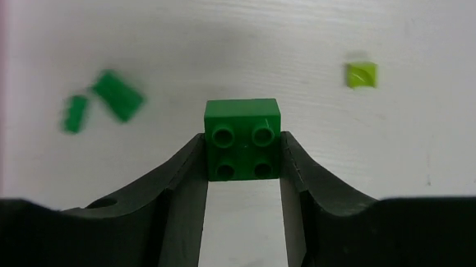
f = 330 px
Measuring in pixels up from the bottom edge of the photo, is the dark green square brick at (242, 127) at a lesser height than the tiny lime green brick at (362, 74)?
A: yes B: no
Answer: A
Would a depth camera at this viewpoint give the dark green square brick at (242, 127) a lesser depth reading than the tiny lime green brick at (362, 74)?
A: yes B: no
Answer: A
